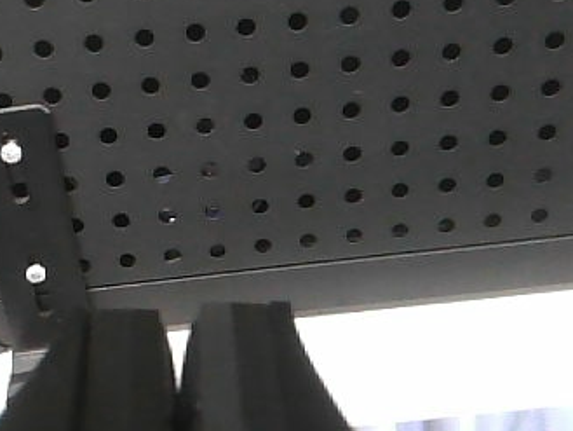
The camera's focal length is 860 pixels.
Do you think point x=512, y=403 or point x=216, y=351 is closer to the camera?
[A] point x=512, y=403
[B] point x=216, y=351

[B]

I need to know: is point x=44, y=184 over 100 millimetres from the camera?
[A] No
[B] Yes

[B]

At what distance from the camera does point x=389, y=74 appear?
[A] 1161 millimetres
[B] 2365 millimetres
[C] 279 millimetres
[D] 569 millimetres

[C]

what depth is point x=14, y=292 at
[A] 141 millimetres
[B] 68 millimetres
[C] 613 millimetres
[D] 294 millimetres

[D]

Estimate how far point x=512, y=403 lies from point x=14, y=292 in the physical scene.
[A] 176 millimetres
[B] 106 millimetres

[A]

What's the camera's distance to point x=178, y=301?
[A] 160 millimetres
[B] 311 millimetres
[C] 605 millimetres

[B]

